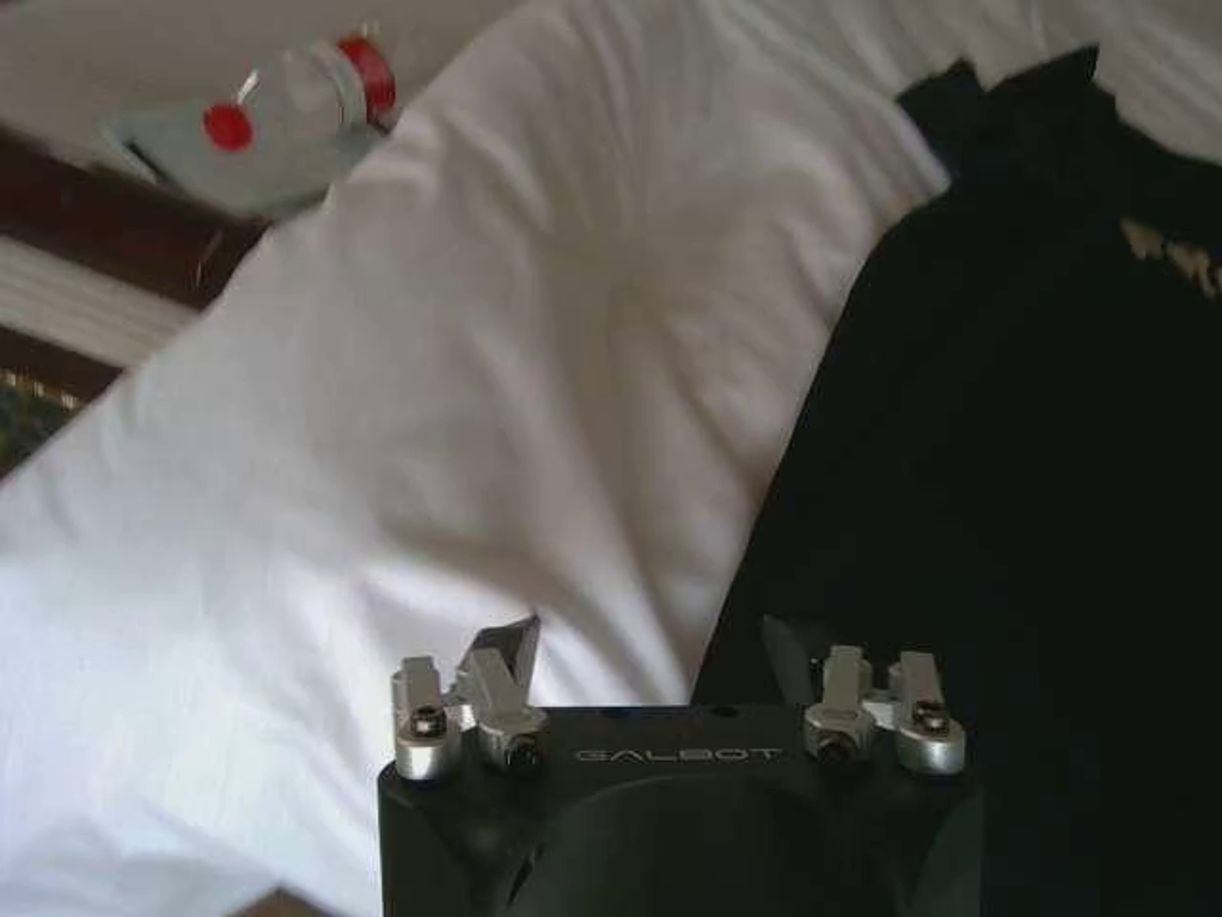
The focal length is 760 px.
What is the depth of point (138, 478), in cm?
23.1
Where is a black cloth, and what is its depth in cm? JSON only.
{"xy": [990, 501], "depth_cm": 32.4}
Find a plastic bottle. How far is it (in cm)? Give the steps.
Position in the image: (329, 86)
Edges: (203, 124), (416, 66)
Span in the image = sqrt((416 - 203)^2 + (124 - 66)^2) = 221 px
Actual span ≈ 17.7 cm
Depth = focal length * actual span / span in the image = 760 * 17.7 / 221 = 60.9 cm
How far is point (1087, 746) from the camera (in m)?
0.288
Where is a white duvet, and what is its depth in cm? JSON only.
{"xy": [493, 390], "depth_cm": 26.3}
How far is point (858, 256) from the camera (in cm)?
39.4
